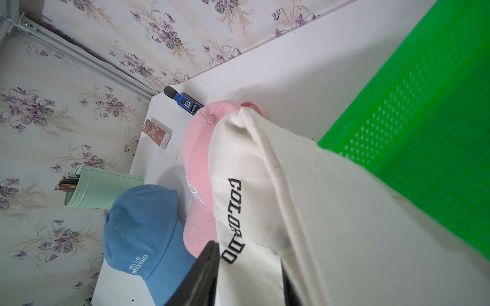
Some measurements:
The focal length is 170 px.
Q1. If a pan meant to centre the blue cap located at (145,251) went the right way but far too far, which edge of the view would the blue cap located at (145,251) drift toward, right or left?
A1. right

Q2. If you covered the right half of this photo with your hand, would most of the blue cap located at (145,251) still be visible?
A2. yes

